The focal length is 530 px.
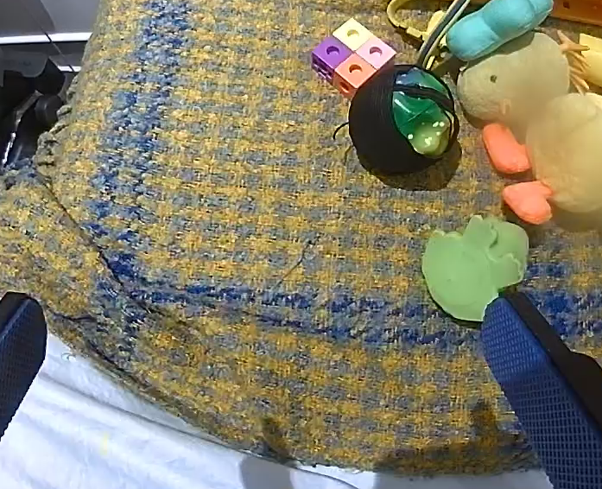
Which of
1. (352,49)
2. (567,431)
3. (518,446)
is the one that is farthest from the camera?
(352,49)

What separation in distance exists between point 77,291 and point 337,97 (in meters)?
0.20

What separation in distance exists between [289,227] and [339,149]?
0.06m

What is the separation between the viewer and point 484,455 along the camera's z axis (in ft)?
0.86

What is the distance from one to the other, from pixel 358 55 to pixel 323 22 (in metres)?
0.04

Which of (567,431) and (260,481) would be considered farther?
(260,481)

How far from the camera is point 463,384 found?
0.28m

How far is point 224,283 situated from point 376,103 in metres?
0.13

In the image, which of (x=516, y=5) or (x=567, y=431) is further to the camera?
(x=516, y=5)

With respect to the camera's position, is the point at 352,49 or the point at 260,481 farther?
the point at 352,49

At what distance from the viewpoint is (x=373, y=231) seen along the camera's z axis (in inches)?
11.97

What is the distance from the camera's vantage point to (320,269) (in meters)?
0.30

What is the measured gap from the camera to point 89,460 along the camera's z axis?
0.880 ft

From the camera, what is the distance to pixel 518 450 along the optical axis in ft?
0.86

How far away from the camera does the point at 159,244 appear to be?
306 millimetres

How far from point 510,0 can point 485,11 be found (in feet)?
0.06

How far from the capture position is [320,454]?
0.883 ft

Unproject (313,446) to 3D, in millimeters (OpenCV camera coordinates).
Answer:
(8, 109, 270)

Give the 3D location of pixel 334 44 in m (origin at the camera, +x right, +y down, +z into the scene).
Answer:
(0.023, -0.127, 0.323)

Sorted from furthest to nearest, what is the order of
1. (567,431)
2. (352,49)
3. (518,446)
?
(352,49), (518,446), (567,431)

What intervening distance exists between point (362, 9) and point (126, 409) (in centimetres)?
29.8

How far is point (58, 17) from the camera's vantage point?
913 mm

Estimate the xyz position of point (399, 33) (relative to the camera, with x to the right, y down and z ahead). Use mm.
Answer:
(69, -141, 336)
